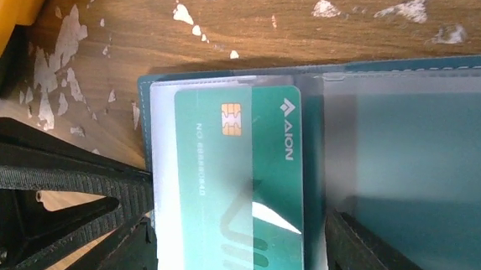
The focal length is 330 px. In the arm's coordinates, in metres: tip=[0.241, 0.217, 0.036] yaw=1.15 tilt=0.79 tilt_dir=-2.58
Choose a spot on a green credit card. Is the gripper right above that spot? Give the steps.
Green credit card: pixel (238, 169)
Going straight down, the gripper lands at: (266, 220)
Offset right in the image ≈ -0.011 m
Offset up in the image ≈ 0.016 m
Image right, in the arm's axes = (cos(yaw), sin(yaw)) = (cos(1.15), sin(1.15)) = (0.408, 0.913)
Image up, in the arm's axes = (-sin(yaw), cos(yaw)) = (-0.913, 0.408)
Move = offset right · image right + offset up · image up = -0.011 · (0.408, 0.913) + 0.016 · (-0.913, 0.408) = (-0.019, -0.004) m
Goal = tip + move = (0.241, 0.217) + (-0.019, -0.004) = (0.222, 0.213) m
Distance to move = √((-0.019)² + (-0.004)²) = 0.019 m
Lined up (within 0.02 m)? 0.019 < 0.02, so yes
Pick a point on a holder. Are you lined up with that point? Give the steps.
Holder: pixel (406, 134)
Going straight down, the gripper lands at: (266, 220)
Offset right in the image ≈ 0.038 m
Offset up in the image ≈ 0.029 m
Image right, in the arm's axes = (cos(yaw), sin(yaw)) = (cos(1.15), sin(1.15)) = (0.408, 0.913)
Image up, in the arm's axes = (-sin(yaw), cos(yaw)) = (-0.913, 0.408)
Move = offset right · image right + offset up · image up = 0.038 · (0.408, 0.913) + 0.029 · (-0.913, 0.408) = (-0.011, 0.047) m
Goal = tip + move = (0.241, 0.217) + (-0.011, 0.047) = (0.230, 0.264) m
Distance to move = √((-0.011)² + 0.047²) = 0.048 m
Lined up (within 0.02 m)? 0.048 ≥ 0.02, so no
